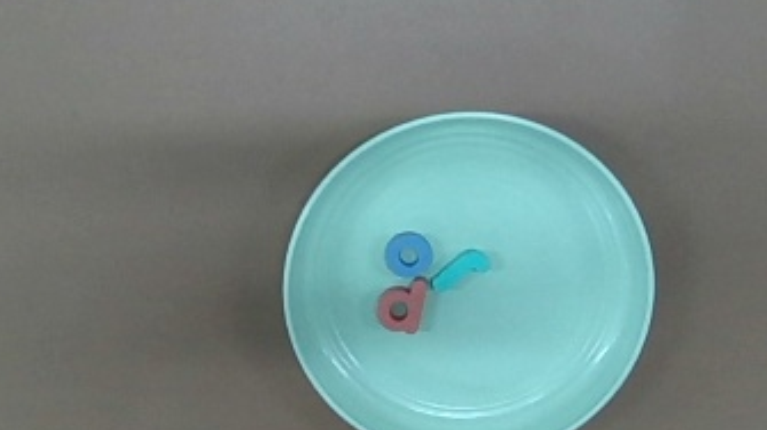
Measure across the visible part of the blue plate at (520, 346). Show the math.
Real span ≈ 19.7 cm
Edge pixels: (285, 287), (653, 287)
Apparent span = 653 - 285 = 368 px
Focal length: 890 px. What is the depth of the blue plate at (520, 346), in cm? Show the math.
Distance from the camera = focal length × real span / apparent span = 890 × 19.7 / 368 = 47.6 cm
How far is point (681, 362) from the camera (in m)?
0.508
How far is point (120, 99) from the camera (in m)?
0.483
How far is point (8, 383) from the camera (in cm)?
52.1
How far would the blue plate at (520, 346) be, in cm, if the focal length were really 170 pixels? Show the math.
Distance from the camera = focal length × real span / apparent span = 170 × 19.7 / 368 = 9.1 cm
